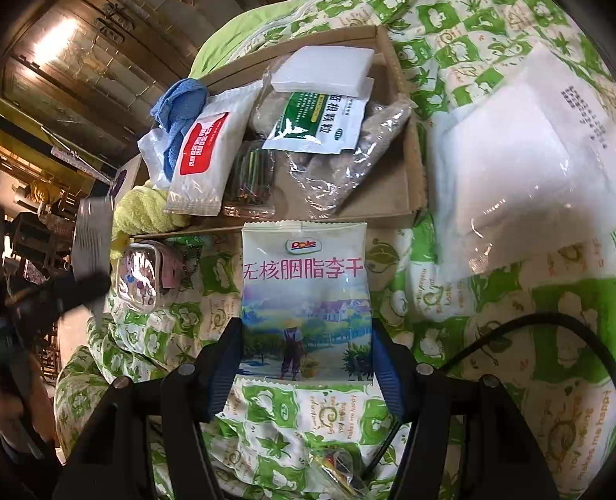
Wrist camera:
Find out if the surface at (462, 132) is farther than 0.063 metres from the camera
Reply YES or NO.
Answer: YES
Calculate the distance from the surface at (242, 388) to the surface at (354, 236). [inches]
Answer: Roughly 5.5 inches in a straight line.
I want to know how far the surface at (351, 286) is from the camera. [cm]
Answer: About 11.3 centimetres from the camera.
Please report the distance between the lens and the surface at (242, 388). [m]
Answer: The camera is 0.157 metres from the surface at (242, 388).
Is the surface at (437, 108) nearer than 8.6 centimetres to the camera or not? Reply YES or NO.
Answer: NO
